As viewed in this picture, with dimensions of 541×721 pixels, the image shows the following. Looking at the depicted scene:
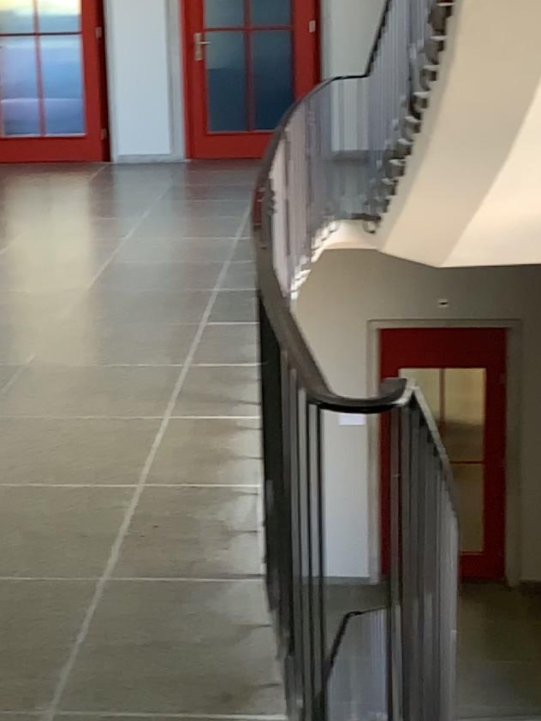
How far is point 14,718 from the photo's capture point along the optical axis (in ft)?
10.0

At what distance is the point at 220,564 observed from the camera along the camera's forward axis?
3822 mm

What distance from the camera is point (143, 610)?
3.56 metres

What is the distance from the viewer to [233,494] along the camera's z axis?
4299 millimetres
